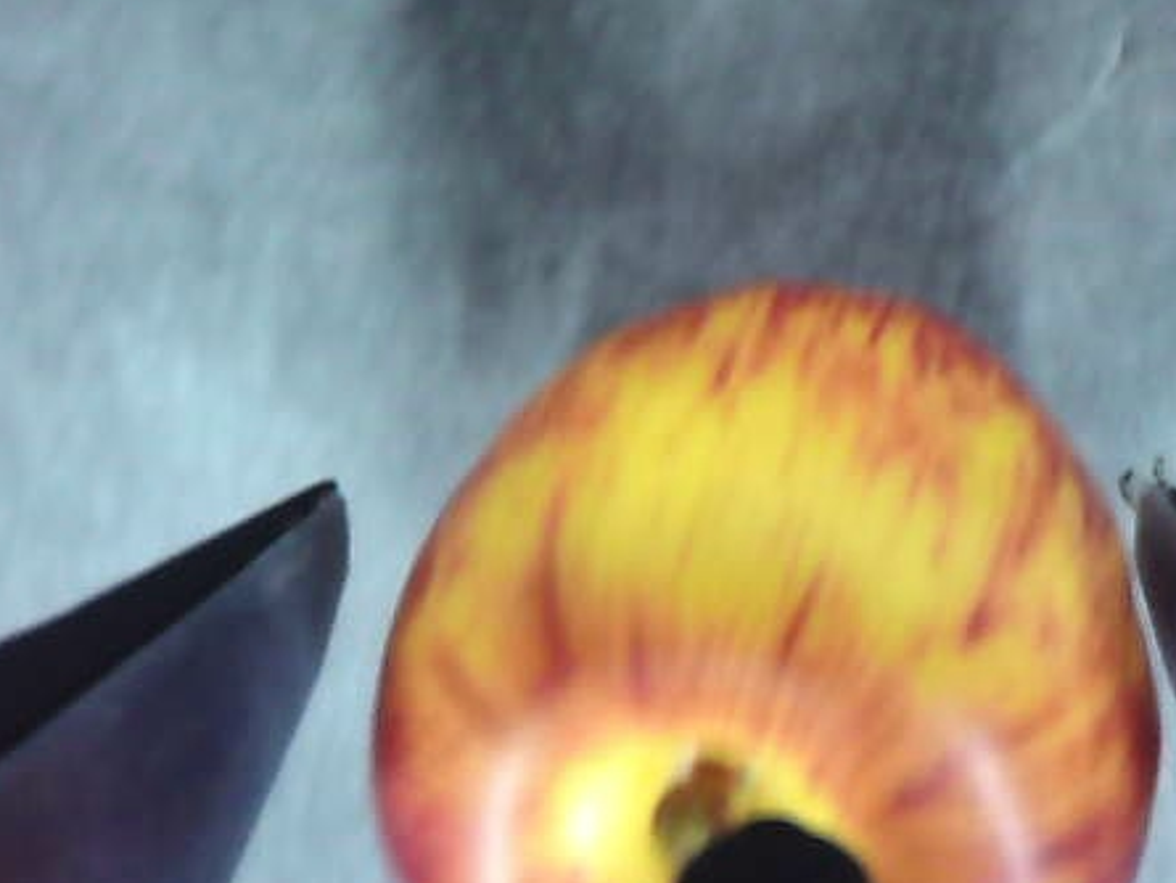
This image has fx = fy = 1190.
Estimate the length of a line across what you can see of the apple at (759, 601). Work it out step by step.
Physical size ≈ 6.4 cm
Endpoints: (403, 601), (1129, 601)
Apparent size = 1129 − 403 = 726 px
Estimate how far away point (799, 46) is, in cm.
14.2
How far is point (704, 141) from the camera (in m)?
0.146
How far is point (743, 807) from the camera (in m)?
0.093
